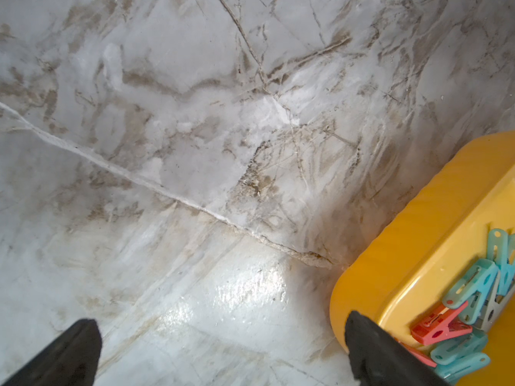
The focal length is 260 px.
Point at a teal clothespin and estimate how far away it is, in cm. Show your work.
Location: (456, 348)
Endpoints: (432, 358), (487, 335)
Apparent size = √((487 − 432)² + (358 − 335)²) = 60 px
True size ≈ 5.6 cm
Distance = focal length × true size / apparent size = 260 × 5.6 / 60 = 24.3 cm
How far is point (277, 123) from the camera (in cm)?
20.0
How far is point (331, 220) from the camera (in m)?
0.213
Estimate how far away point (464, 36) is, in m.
0.224
